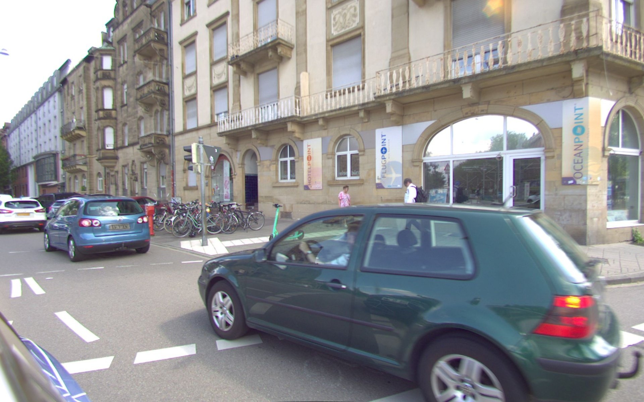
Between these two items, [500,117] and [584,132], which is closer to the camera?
[584,132]

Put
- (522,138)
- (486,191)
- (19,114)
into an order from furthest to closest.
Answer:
(19,114) > (486,191) > (522,138)

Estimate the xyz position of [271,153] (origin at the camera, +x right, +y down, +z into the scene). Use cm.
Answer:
(-229, -226, 1687)

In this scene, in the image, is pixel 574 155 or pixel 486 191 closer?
pixel 574 155

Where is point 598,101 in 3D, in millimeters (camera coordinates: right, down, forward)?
(7356, -2492, 8731)

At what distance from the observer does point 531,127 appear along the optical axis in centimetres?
964

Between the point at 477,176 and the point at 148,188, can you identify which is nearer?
the point at 477,176

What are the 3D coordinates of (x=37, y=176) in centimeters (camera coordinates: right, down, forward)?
(-4318, -359, 5165)

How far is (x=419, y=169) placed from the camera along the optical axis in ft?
38.3

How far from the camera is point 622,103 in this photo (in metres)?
9.18

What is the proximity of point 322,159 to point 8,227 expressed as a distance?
44.2 feet

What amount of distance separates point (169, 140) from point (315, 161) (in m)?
14.2

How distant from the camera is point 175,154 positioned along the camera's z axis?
23.6 metres

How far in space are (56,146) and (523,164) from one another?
2282 inches

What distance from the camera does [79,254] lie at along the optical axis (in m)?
7.54

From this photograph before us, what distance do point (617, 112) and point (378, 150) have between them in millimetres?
6867

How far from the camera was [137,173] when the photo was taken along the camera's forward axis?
28260 mm

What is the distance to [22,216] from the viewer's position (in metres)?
14.4

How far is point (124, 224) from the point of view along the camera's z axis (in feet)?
25.8

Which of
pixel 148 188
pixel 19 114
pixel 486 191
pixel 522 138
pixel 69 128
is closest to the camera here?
pixel 522 138

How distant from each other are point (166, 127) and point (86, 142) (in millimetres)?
18514

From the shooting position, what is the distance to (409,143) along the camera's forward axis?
11906mm

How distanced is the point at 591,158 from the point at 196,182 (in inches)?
793
